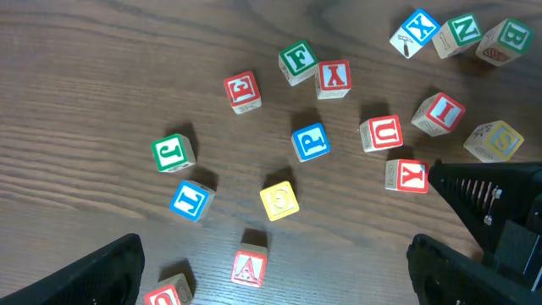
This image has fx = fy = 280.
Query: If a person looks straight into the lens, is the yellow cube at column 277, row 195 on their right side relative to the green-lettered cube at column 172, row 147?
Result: No.
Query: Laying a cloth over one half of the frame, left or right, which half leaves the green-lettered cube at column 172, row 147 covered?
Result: Left.
